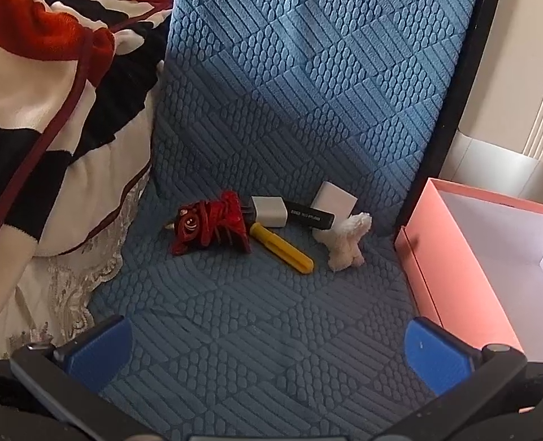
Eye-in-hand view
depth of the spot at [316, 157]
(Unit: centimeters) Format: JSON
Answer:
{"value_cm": 55.7}
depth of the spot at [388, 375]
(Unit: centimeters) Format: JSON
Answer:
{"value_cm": 40.9}
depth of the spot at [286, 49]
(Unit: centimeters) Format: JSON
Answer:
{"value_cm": 47.7}
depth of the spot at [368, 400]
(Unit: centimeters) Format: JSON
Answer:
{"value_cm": 38.0}
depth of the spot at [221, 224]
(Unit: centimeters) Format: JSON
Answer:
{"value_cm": 47.5}
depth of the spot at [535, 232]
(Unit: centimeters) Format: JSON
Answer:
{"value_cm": 59.6}
